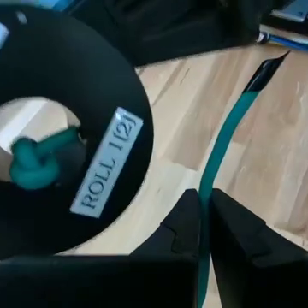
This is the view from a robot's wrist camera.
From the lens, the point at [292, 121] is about 13.0 inches away.
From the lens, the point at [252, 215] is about 3.1 inches away.
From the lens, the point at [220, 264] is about 3.1 inches away.
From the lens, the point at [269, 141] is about 12.5 inches away.
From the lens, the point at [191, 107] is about 13.9 inches away.
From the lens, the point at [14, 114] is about 14.5 inches away.
